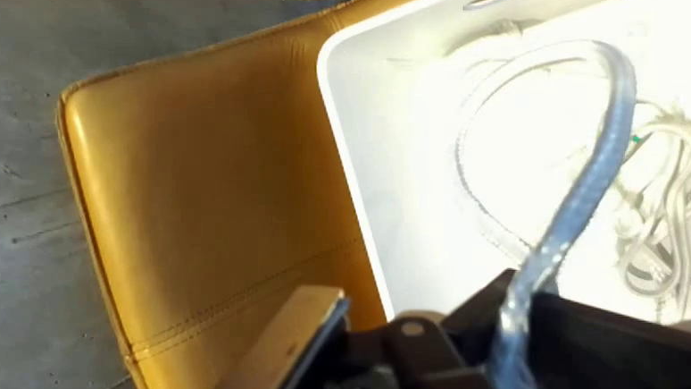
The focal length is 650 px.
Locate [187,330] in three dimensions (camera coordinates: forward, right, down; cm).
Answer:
(43.6, -10.3, 9.0)

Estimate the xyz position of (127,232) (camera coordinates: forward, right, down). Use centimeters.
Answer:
(42.2, -13.6, 2.4)

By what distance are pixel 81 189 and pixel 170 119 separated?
0.239ft

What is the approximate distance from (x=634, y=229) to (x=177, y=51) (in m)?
0.461

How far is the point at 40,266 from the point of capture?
0.487 m

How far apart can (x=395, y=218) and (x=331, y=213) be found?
0.077m

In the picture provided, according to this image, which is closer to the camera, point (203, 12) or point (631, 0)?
point (631, 0)

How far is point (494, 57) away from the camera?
0.538 meters

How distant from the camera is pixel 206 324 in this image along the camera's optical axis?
0.446m

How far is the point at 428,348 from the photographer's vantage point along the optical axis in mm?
115

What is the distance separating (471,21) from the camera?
0.508 meters

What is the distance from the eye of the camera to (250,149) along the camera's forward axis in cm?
49.7

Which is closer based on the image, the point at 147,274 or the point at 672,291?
the point at 147,274

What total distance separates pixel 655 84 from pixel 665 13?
5.1 cm

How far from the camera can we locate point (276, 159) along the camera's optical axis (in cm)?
51.2

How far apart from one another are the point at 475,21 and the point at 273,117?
0.174 meters

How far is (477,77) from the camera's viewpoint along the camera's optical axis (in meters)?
0.547

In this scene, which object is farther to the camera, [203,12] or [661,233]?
[203,12]

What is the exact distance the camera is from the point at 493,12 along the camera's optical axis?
0.502 m

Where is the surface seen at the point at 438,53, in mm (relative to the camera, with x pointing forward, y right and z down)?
(547, 78, -117)

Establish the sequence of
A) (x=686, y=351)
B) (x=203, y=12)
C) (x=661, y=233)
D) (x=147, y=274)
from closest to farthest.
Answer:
1. (x=686, y=351)
2. (x=147, y=274)
3. (x=661, y=233)
4. (x=203, y=12)

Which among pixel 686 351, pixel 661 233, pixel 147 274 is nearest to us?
pixel 686 351

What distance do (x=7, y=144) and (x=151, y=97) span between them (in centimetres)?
13.1
